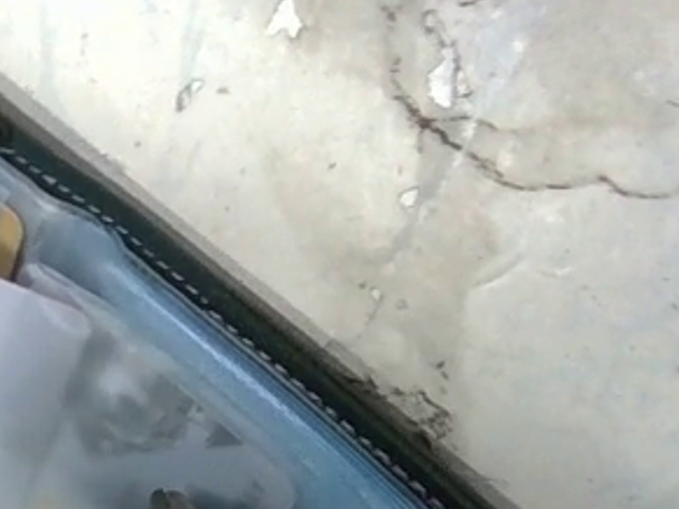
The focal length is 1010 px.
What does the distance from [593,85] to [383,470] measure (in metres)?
0.051

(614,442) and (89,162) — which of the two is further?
(89,162)

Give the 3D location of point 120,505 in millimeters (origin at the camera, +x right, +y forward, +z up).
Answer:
(-34, 153, -39)

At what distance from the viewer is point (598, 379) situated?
0.407ft

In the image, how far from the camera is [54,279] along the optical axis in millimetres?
152

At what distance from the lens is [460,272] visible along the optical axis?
13.0 cm

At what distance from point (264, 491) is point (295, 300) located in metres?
0.027

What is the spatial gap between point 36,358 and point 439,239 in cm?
6.4

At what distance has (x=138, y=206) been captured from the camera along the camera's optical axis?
0.151 m

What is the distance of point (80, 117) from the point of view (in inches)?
6.15

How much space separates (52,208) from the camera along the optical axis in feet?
0.496

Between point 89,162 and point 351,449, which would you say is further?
point 89,162

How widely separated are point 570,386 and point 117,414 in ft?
0.210

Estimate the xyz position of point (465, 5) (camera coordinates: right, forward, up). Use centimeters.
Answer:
(1.3, 12.5, 2.8)

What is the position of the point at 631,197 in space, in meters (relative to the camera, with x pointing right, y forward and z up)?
(0.030, 0.120, 0.006)

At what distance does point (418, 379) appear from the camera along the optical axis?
0.135m

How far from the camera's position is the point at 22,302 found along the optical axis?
0.149m

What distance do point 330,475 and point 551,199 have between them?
43mm

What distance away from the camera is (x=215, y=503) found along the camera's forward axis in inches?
5.63

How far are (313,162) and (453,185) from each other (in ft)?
0.063
